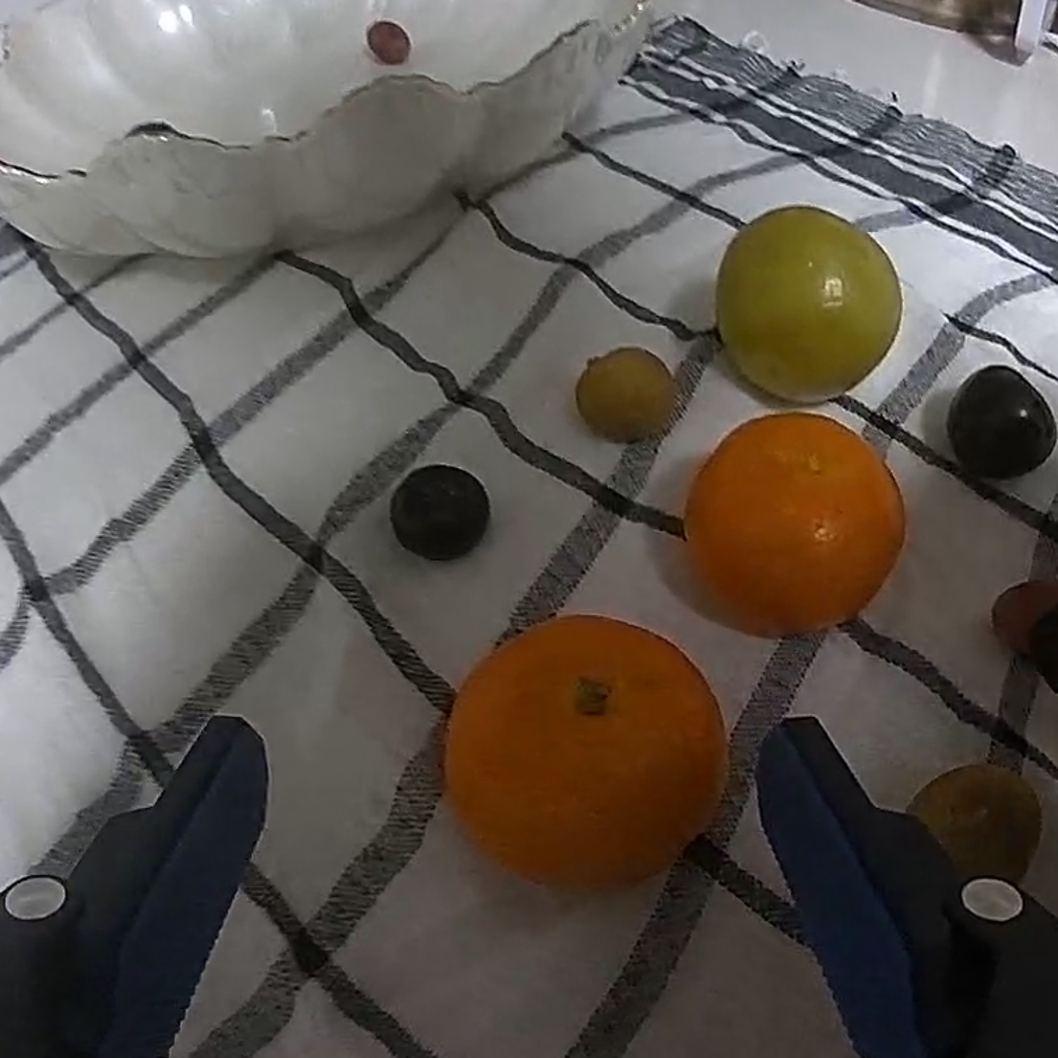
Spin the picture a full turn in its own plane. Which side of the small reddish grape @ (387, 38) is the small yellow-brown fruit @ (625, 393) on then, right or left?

right

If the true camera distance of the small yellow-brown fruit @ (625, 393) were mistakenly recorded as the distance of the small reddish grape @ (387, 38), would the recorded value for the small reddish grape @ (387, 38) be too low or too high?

too low

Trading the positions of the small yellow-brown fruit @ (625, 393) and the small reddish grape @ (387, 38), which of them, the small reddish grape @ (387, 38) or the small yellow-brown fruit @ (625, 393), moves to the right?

the small reddish grape

